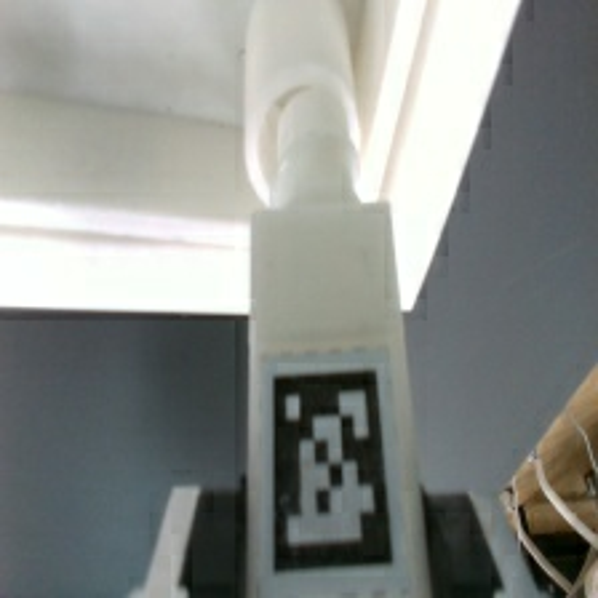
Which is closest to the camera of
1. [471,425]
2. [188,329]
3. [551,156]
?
[551,156]

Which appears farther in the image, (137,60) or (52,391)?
(52,391)

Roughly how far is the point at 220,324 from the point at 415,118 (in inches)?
4.61

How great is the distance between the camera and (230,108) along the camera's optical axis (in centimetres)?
14.4

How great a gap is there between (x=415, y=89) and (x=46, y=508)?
282mm

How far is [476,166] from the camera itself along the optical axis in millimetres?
172

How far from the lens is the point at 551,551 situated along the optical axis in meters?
2.365

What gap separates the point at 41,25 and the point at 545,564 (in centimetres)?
275.8

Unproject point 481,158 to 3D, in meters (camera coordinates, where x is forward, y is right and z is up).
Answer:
(0.170, 0.072, 0.031)

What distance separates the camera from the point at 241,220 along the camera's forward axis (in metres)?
0.133

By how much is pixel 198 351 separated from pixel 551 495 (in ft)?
7.445

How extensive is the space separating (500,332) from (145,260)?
0.607 feet

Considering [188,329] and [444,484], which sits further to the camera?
[444,484]

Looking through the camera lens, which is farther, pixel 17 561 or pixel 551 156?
pixel 17 561

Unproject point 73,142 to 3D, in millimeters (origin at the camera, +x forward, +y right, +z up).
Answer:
(133, -72, 27)

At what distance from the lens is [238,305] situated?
0.147m

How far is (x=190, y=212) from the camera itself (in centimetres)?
13.1

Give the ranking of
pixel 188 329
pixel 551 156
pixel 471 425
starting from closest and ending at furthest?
pixel 551 156 < pixel 188 329 < pixel 471 425

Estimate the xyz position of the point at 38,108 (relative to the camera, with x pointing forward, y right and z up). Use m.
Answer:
(0.137, -0.085, 0.034)

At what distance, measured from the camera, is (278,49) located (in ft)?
0.382

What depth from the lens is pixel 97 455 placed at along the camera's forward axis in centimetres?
25.3

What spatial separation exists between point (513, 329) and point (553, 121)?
0.083 metres

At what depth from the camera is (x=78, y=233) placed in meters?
0.129
